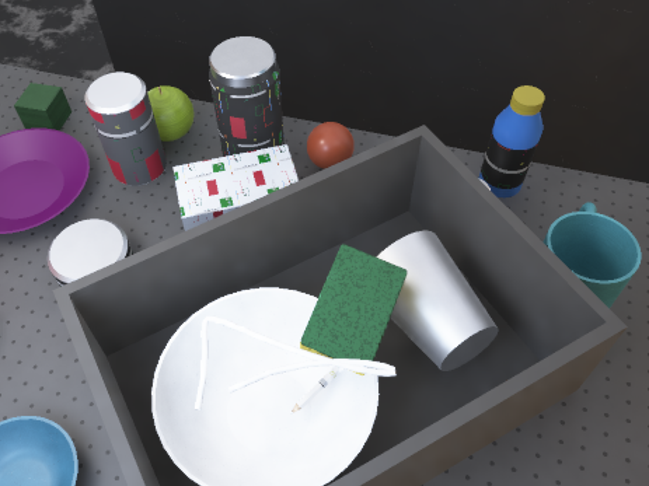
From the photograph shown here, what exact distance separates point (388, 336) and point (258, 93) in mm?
280

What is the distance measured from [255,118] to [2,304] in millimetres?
333

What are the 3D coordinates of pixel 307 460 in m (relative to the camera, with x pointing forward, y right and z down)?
(0.550, -0.015, 0.186)

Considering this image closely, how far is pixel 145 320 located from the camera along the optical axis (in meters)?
0.607

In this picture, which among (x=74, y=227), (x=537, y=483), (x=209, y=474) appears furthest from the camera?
(x=74, y=227)

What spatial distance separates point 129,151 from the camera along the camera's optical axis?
0.701 meters

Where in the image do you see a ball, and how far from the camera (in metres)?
[330,144], 0.724 metres

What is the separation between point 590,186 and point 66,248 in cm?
58.3

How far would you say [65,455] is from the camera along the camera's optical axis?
54.8 cm

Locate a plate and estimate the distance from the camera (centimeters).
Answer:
[17,181], 75.1 centimeters

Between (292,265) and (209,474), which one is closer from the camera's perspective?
(209,474)

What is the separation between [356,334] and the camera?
0.523 metres

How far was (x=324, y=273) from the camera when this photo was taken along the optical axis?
676 mm

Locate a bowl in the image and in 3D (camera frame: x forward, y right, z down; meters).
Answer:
(11, 482), at (0.544, -0.273, 0.210)

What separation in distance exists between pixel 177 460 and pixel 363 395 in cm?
16.4

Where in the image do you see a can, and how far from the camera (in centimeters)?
(126, 128), 67.4 centimeters

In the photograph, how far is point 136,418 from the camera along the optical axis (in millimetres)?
581

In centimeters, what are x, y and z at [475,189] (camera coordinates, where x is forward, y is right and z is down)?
(59.0, 13.6, -4.8)

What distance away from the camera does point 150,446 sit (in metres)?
0.566

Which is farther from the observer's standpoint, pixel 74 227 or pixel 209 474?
pixel 74 227

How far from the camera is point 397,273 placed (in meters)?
0.540
